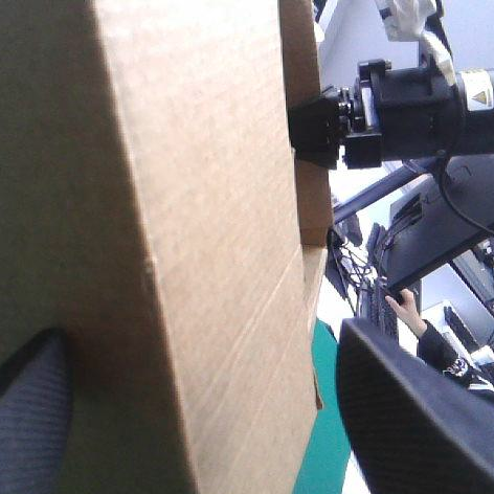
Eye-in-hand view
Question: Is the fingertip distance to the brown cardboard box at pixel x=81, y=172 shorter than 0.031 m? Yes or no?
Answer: no

